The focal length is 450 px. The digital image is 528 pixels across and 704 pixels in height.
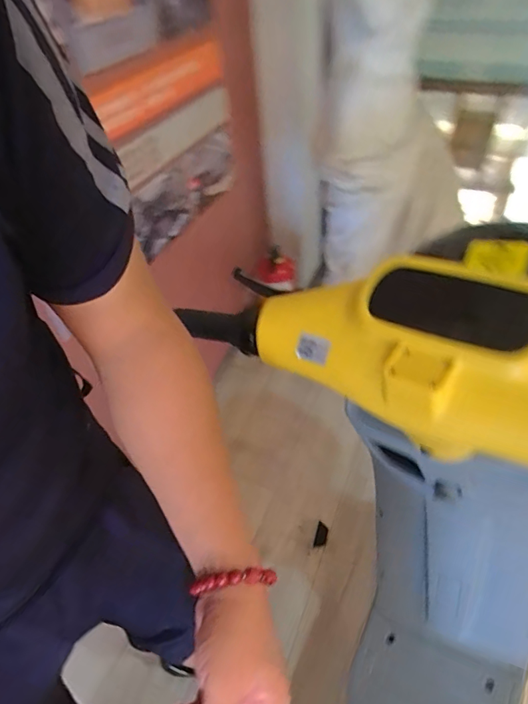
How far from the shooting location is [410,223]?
110.4 centimetres

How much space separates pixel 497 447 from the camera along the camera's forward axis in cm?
34.3

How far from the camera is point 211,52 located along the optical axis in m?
1.076

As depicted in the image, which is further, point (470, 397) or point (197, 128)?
point (197, 128)

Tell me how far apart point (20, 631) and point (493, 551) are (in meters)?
0.701

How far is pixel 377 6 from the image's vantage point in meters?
0.927

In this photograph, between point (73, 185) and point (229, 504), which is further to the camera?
point (229, 504)

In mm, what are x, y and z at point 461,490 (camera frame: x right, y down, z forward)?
(266, 188, 580)

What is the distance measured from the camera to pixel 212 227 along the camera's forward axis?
5.338ft

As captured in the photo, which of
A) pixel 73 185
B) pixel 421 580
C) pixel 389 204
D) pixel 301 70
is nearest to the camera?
pixel 73 185

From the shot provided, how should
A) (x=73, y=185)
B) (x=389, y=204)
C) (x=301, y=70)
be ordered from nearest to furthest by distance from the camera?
(x=73, y=185) → (x=389, y=204) → (x=301, y=70)

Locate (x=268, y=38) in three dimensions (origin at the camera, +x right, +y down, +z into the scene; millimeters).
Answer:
(18, -892, 1358)

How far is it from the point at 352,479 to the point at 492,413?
3.600ft

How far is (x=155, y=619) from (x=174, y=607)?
4.7 cm

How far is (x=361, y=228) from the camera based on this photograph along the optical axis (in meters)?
1.235

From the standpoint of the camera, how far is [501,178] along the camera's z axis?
1.858 m

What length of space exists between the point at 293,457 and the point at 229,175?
875 mm

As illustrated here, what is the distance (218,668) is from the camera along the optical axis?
0.276 meters

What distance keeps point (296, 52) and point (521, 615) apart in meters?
1.442

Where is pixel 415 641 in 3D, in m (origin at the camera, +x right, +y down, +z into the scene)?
(0.300, 0.574, 0.835)

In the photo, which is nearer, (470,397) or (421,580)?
(470,397)

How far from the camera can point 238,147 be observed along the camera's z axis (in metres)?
1.543

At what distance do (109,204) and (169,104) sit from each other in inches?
36.69
